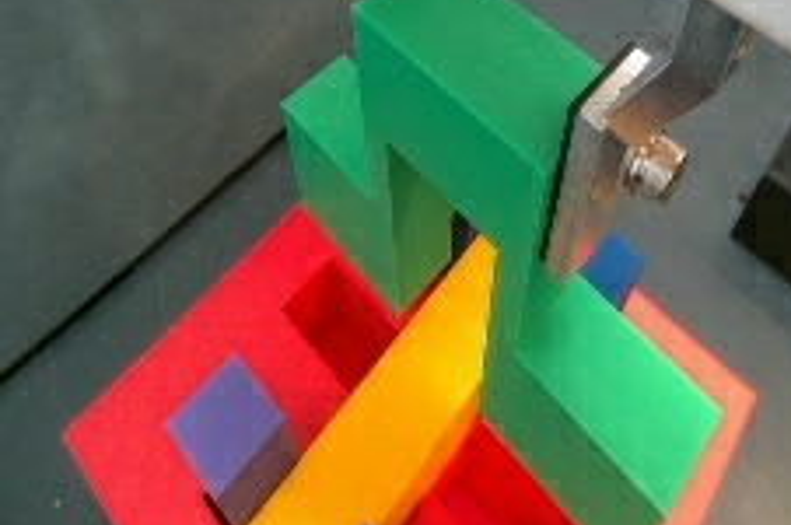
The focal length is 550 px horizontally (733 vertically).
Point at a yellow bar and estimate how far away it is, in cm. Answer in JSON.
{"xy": [383, 449], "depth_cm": 21.6}
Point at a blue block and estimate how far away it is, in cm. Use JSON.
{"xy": [232, 435], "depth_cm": 19.0}
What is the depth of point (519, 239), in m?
0.135
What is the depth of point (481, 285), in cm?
25.2
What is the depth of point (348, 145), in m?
0.203
